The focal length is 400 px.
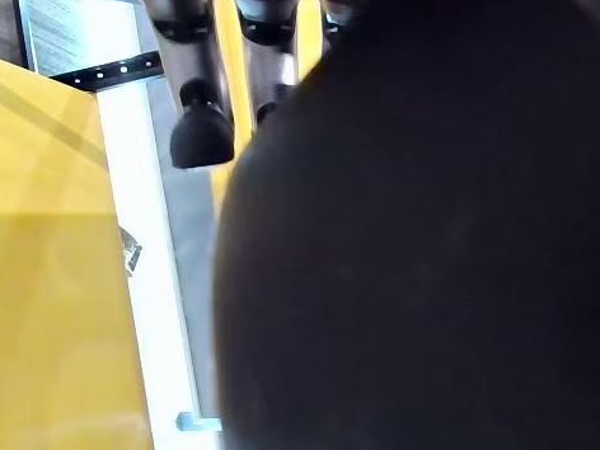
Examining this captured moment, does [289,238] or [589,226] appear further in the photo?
[289,238]

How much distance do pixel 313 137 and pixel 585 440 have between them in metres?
0.058

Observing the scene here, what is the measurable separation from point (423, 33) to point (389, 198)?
0.025 metres

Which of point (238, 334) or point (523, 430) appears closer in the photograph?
point (523, 430)

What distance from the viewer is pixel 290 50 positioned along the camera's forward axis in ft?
0.396

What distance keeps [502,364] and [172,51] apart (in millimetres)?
111

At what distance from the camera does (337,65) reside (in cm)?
7.3

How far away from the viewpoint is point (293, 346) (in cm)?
6.7

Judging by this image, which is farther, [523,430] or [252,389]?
[252,389]

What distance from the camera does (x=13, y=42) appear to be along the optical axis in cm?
88.5

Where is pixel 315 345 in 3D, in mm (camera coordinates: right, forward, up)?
(3, 65, -20)

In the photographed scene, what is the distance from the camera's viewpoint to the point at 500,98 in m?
0.054

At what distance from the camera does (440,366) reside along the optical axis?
0.180 feet

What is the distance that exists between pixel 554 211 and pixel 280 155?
1.80 inches

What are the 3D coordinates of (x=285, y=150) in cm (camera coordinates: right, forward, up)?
(-0.3, 7.6, 1.4)

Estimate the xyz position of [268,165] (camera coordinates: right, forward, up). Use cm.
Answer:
(-0.6, 7.8, 1.1)

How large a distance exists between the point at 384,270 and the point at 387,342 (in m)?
0.011

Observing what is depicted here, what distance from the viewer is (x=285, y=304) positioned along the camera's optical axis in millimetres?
70

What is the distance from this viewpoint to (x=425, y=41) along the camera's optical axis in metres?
0.062

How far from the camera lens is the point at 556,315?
49 mm
